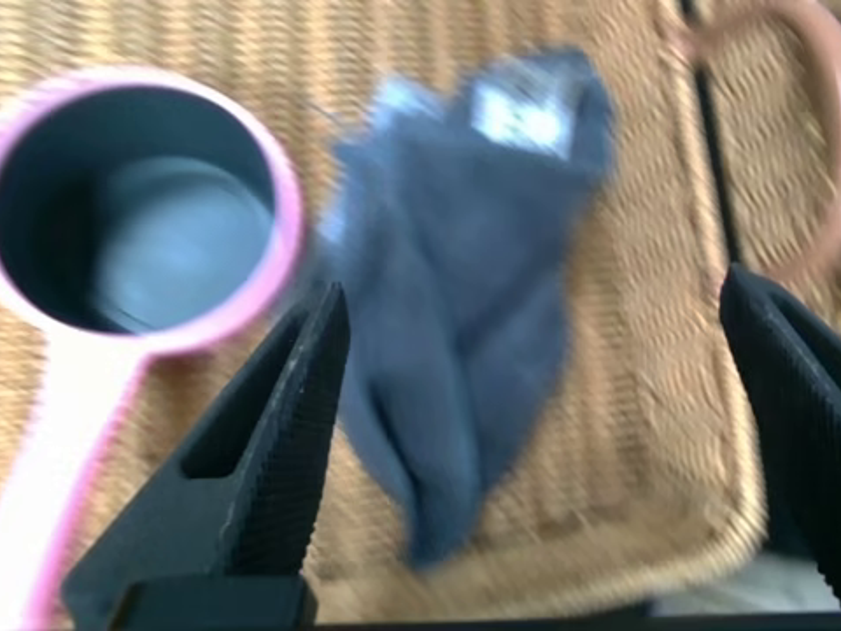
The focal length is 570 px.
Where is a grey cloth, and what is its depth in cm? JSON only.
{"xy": [463, 300], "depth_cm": 18.1}
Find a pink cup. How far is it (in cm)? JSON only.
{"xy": [132, 200], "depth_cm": 21.9}
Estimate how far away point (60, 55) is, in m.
0.225
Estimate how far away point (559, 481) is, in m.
0.253
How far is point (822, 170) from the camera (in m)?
0.255
